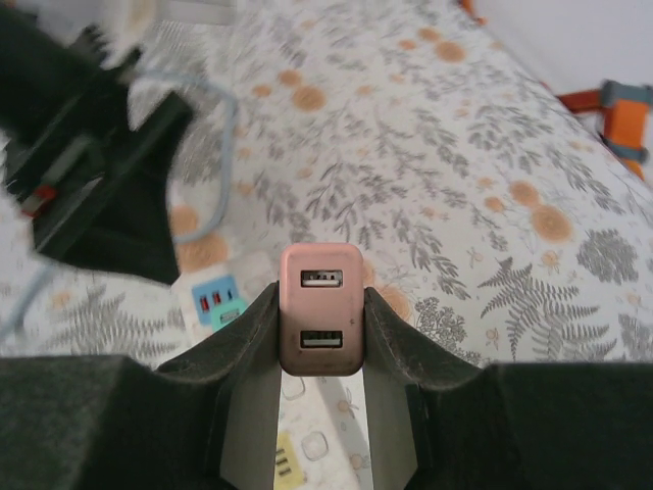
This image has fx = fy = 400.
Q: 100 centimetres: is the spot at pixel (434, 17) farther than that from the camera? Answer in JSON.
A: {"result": false}
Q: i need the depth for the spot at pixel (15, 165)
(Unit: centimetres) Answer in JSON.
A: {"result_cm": 19.1}
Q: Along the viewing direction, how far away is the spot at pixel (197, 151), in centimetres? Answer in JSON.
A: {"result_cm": 42.0}
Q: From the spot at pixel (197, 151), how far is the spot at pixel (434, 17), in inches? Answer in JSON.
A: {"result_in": 14.9}
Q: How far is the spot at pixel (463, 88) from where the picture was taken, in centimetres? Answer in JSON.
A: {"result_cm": 48.6}
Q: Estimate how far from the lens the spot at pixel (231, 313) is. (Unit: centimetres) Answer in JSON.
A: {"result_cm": 31.0}
